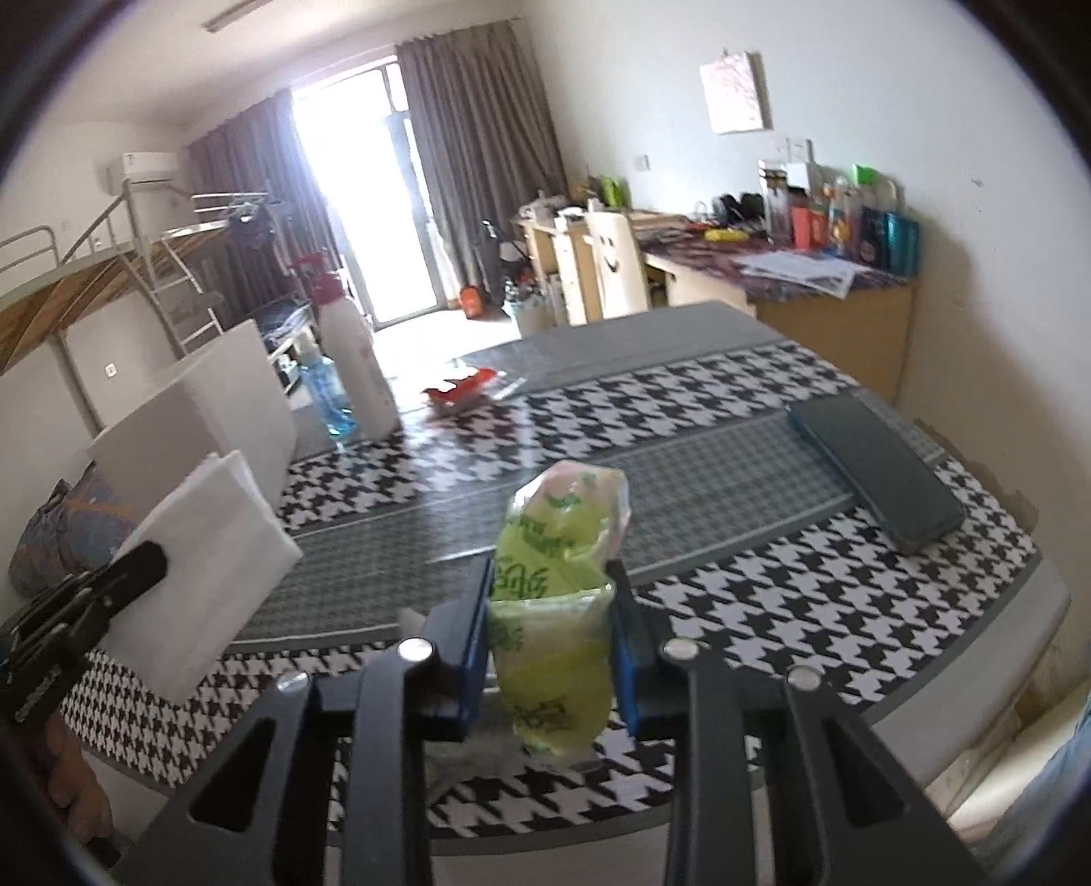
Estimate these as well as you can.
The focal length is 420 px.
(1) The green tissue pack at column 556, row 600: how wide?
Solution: 0.029 m
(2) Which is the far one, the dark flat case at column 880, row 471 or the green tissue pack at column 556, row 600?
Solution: the dark flat case
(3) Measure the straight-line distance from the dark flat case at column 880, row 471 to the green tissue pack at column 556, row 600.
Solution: 0.257 m
